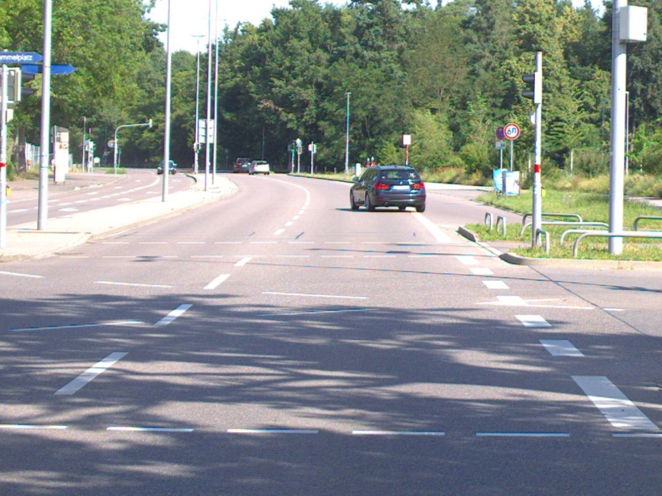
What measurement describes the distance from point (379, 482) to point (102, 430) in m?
2.35

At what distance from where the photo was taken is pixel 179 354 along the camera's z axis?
1679 centimetres

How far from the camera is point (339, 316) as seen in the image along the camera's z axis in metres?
21.3

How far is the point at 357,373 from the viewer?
15489 millimetres

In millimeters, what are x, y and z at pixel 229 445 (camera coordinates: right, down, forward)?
(-533, 1036, 11502)

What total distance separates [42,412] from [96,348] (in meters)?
4.48

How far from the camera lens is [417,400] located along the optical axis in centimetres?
1381

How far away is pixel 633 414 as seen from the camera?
13120mm

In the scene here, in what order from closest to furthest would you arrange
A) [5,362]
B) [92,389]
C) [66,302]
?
[92,389]
[5,362]
[66,302]

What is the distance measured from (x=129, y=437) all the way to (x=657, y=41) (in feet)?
73.1

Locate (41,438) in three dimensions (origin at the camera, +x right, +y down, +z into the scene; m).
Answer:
(-1.56, 1.02, 11.82)

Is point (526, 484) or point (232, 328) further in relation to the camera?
point (232, 328)

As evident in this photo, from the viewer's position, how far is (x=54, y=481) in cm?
1029

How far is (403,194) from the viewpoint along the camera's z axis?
214 ft

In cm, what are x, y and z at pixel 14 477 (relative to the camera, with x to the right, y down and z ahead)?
(-149, 107, 1029)

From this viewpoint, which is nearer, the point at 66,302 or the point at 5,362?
the point at 5,362

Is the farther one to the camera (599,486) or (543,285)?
(543,285)

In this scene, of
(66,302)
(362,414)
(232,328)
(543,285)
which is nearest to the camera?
(362,414)

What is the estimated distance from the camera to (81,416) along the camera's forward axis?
12742 mm

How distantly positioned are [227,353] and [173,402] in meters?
3.29

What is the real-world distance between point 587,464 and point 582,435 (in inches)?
43.3

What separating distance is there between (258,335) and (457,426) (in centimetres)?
626

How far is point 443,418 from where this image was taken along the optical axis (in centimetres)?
1280
